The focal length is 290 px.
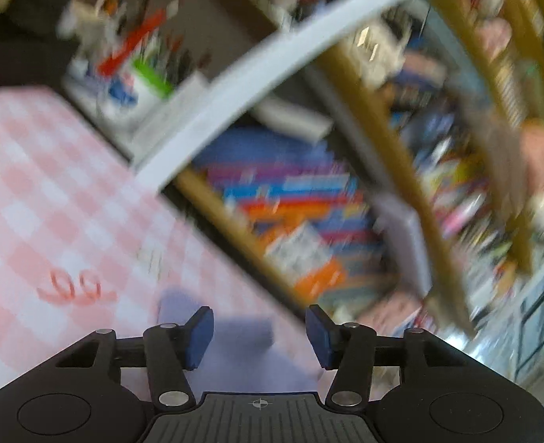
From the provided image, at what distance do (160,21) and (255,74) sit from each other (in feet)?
0.510

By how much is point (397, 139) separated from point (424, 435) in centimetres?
45.7

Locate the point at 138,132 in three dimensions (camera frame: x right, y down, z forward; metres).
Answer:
(-0.203, -0.140, 0.405)

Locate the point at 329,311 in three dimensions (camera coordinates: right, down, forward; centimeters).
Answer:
(12.0, 18.7, 58.7)

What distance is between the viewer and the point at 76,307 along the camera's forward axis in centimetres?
14.3

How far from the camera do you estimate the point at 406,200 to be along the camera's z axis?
559 mm

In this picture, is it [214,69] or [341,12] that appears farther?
[214,69]

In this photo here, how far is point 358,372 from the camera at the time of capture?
2.67 inches

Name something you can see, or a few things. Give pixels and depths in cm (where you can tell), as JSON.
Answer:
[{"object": "pink checked desk", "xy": [12, 189], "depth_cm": 14.4}, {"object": "sweater", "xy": [237, 347]}]

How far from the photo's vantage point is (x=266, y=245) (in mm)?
477

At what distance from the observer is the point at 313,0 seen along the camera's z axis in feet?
1.360

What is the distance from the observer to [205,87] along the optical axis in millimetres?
388

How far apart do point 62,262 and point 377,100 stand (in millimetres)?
438

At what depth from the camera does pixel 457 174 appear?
56.2cm

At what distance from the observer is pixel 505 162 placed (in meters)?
0.478

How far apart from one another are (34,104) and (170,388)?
333mm

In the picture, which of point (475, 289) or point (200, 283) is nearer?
point (200, 283)

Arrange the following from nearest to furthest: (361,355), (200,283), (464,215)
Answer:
(361,355)
(200,283)
(464,215)
